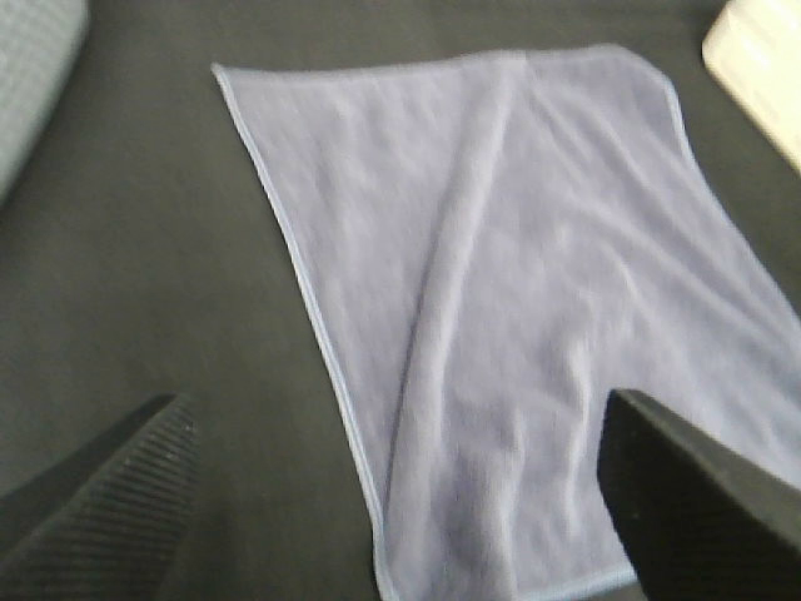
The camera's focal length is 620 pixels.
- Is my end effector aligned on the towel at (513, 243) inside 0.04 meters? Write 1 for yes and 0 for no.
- 0
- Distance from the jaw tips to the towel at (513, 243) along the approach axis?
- about 0.237 meters
